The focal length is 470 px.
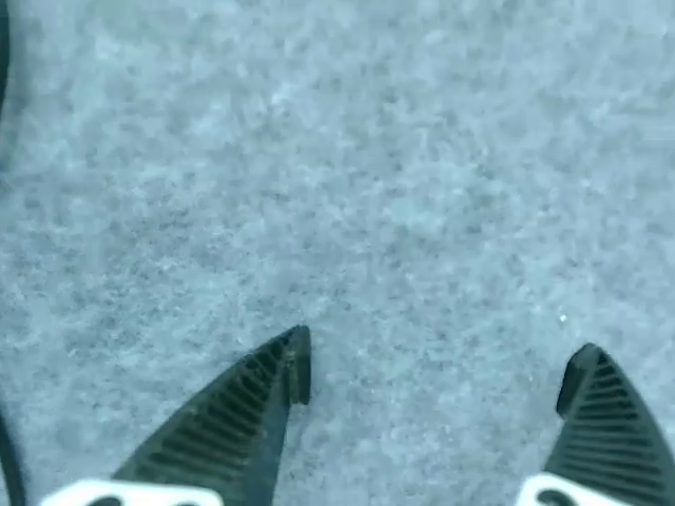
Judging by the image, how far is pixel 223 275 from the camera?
0.120m

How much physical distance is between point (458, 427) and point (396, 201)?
0.203 feet

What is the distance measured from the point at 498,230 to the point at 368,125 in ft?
0.143

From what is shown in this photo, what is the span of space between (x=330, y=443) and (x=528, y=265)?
0.230 ft

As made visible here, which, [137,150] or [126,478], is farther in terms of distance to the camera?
[137,150]

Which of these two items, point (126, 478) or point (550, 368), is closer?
point (126, 478)

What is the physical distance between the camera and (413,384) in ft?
0.411

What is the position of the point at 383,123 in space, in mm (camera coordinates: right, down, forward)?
(9, -33, 122)

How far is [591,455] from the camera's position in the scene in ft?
0.268

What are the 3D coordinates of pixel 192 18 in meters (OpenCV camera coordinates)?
(-0.038, -0.057, 0.116)

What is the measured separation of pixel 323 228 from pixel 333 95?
0.034 metres

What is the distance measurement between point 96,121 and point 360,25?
0.069 metres

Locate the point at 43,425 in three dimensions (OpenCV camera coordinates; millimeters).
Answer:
(-76, 43, 118)

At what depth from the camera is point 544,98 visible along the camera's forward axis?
125 millimetres

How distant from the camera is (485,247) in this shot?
4.94 inches

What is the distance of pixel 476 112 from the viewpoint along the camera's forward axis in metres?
0.124

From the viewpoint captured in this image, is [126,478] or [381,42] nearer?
[126,478]

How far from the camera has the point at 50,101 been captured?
0.114 m

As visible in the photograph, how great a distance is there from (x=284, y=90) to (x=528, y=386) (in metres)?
0.100

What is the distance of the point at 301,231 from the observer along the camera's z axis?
122mm

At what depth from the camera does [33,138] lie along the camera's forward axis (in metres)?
0.115
